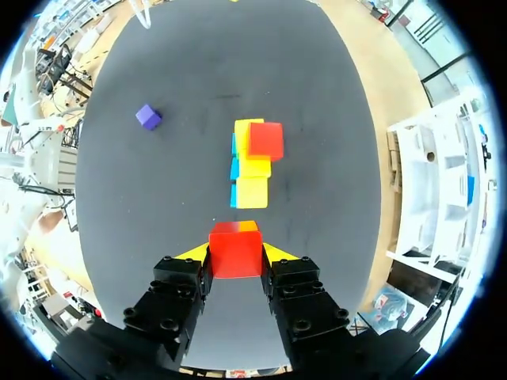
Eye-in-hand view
Question: If we want the purple cube at pixel (148, 118) and the square-edged red cube at pixel (264, 134) less likely to touch, which way should the square-edged red cube at pixel (264, 134) be nudged sideways in the picture, left or right?
Answer: right

Question: Which side of the purple cube at pixel (148, 118), right or left from the camera's view, can a gripper come in from sideways with no risk of bumping the square-edged red cube at pixel (264, 134)?
Answer: left

Question: If someone denied that the square-edged red cube at pixel (264, 134) is farther from the camera than the purple cube at pixel (148, 118), would they be wrong or right?
Answer: right

Question: If you swept your eyes up from the bottom edge of the picture, which of the purple cube at pixel (148, 118) or the bare yellow cube at pixel (250, 189) would you come to first?
Answer: the bare yellow cube

